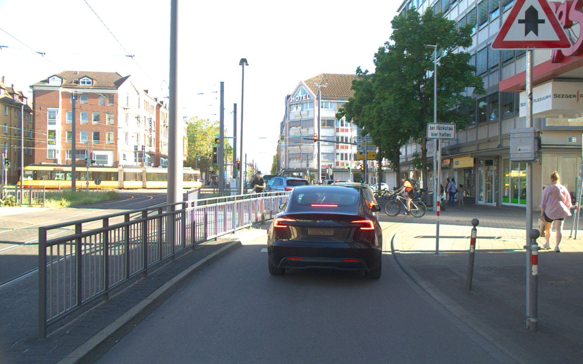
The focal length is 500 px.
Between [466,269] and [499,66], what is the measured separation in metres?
25.2

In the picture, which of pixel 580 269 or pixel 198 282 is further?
pixel 580 269

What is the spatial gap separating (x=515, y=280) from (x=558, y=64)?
12.2ft

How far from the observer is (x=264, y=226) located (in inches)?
581

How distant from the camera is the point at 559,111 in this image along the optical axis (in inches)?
379

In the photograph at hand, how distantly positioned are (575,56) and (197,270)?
22.7ft

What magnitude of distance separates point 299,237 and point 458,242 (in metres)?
6.44

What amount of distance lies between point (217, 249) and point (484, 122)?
1076 inches

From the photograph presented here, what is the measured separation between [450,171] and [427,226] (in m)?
24.1

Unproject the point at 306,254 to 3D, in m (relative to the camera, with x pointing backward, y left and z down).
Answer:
(-7.47, -0.23, 1.03)

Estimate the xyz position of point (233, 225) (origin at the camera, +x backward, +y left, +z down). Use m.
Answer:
(-12.67, 1.46, 1.05)

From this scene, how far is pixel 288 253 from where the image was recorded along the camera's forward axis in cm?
743

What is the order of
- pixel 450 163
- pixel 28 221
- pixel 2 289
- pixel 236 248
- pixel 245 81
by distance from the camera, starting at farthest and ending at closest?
1. pixel 450 163
2. pixel 28 221
3. pixel 245 81
4. pixel 236 248
5. pixel 2 289

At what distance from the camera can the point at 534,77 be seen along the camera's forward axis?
9.42 m

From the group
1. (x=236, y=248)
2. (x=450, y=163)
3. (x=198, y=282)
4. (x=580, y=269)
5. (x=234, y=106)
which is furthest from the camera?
(x=450, y=163)

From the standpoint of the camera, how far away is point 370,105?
3157 centimetres

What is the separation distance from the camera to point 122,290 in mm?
6304

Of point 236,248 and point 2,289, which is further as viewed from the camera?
point 236,248

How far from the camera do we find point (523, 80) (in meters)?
9.83

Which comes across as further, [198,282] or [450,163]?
[450,163]

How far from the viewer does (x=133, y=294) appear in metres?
6.15

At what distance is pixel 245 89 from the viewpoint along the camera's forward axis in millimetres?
14216

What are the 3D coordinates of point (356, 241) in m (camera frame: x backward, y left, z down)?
(-7.35, -0.96, 0.84)
